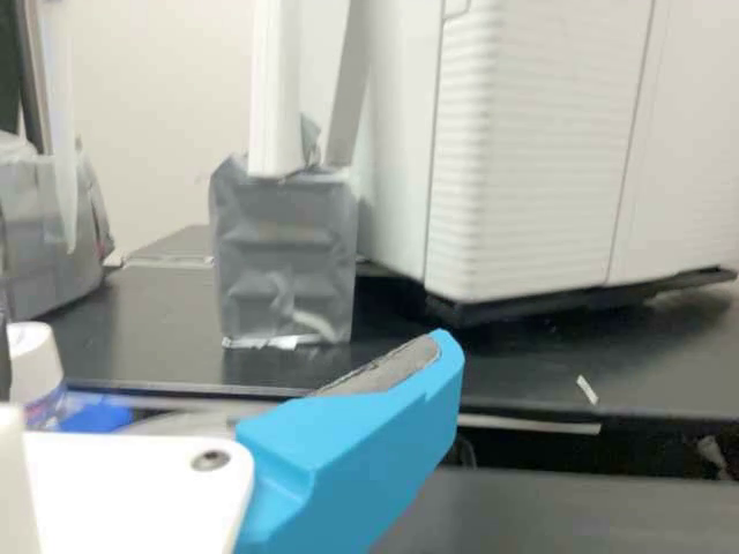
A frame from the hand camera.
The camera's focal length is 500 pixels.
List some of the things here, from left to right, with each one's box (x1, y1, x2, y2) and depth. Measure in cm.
blue plastic object: [58, 403, 133, 433]; 26.9 cm
gray tape-wrapped box: [209, 157, 357, 347]; 32.8 cm
large white machine: [291, 0, 739, 304]; 29.2 cm

